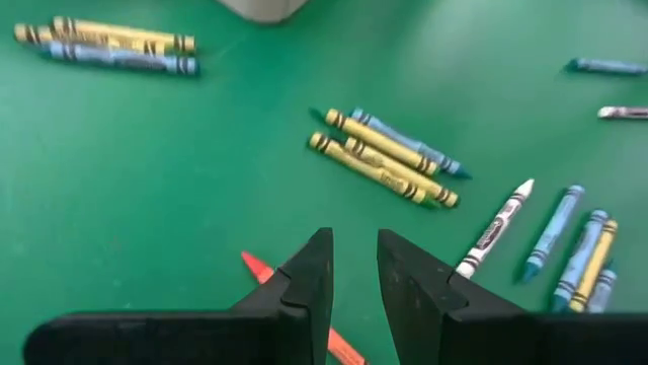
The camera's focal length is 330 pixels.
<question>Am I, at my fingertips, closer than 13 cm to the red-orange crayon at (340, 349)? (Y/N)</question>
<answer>Y</answer>
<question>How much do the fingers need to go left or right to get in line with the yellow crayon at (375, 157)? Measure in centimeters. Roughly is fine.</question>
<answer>right 2 cm</answer>
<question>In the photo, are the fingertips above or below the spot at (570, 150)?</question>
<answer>below</answer>
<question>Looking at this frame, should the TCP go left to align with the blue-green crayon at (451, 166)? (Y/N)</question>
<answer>N</answer>
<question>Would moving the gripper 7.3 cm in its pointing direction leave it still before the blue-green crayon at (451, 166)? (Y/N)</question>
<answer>Y</answer>
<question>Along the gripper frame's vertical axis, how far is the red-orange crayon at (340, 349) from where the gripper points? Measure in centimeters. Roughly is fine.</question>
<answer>down 8 cm</answer>
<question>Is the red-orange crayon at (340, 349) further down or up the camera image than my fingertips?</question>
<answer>down</answer>
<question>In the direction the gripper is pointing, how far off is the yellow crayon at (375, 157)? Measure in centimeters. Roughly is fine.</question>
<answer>approximately 10 cm</answer>
